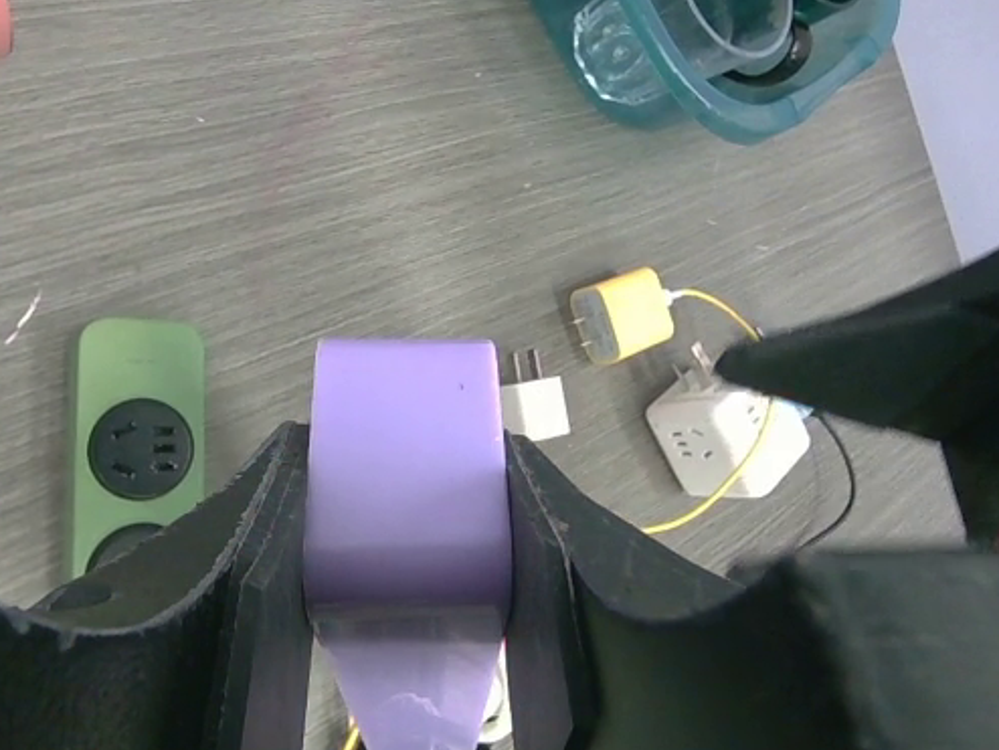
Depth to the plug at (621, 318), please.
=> It's roughly 41.1 centimeters from the lens.
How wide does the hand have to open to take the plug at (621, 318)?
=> I'd estimate 5.1 centimeters.
